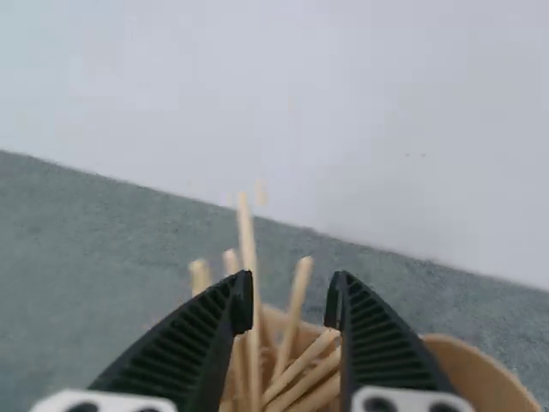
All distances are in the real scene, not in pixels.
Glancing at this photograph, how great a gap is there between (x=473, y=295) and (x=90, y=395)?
1.391ft

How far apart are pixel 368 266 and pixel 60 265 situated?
298 mm

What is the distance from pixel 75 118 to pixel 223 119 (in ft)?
0.527

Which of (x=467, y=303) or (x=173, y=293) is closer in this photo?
(x=173, y=293)

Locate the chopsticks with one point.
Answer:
(247, 245)

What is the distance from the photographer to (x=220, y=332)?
0.332 ft

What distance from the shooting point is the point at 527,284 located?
1.442 feet

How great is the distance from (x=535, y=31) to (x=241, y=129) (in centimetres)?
24.6

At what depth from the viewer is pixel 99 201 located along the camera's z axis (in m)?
0.402

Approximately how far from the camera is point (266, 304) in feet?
1.182

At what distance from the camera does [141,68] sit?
0.346 m

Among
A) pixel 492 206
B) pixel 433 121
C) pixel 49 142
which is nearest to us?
pixel 433 121

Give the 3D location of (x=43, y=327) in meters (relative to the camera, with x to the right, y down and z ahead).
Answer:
(-0.194, 0.098, 0.313)

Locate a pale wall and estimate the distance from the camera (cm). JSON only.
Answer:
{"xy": [343, 103], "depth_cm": 33.6}

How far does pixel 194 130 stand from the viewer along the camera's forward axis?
0.384m

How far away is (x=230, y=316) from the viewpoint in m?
0.111

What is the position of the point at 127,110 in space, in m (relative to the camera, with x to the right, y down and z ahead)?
(-0.154, -0.094, 0.382)

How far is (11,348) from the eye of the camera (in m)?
0.299
